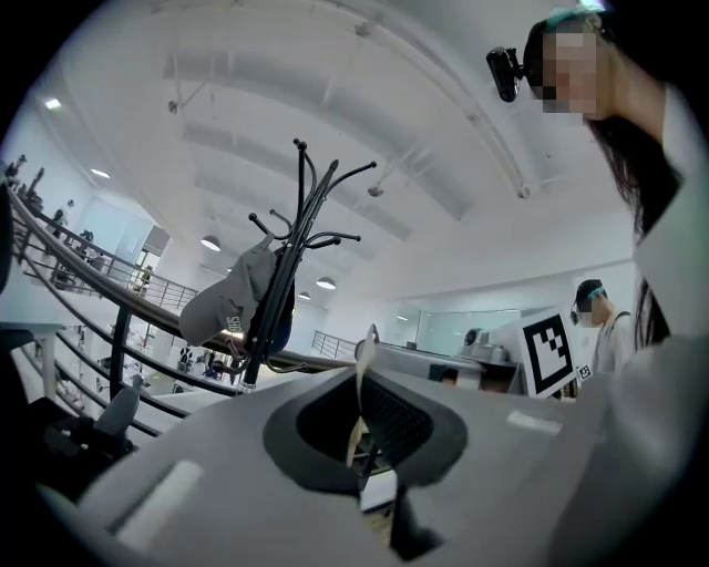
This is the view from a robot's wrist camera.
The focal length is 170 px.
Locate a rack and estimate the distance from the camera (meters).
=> (x=290, y=261), 0.41 meters
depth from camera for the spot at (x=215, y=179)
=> ~2.77 meters
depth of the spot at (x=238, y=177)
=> ~2.81 meters
